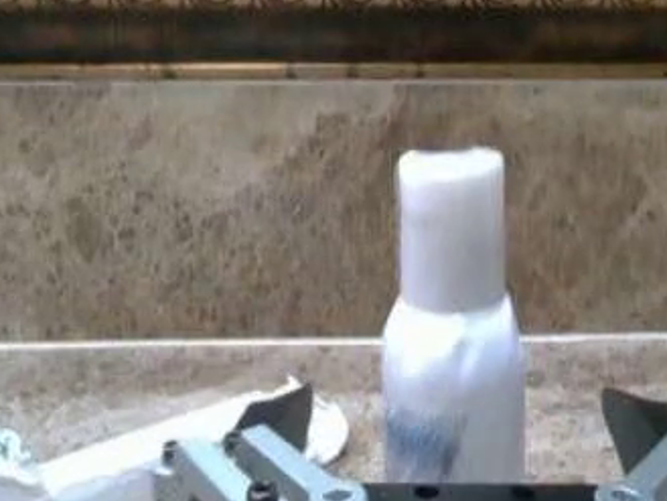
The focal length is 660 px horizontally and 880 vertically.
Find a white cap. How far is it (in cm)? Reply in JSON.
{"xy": [449, 191], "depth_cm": 16.3}
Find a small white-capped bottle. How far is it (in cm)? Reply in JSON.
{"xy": [453, 353], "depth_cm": 16.5}
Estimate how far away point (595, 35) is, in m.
0.38
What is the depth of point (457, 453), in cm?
16.8
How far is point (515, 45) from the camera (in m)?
0.38
